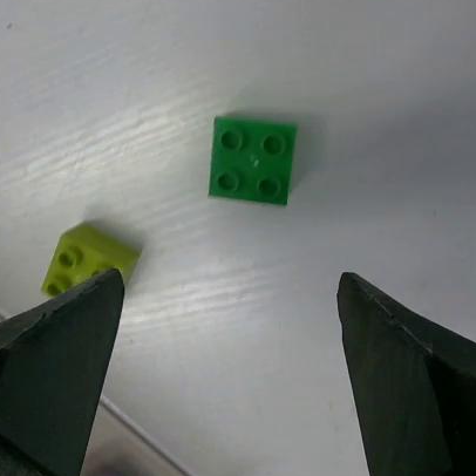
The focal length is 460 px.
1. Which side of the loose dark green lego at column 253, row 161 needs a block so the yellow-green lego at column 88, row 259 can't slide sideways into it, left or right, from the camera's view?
left
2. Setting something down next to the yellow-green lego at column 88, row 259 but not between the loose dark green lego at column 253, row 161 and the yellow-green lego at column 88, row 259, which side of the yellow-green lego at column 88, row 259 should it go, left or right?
left
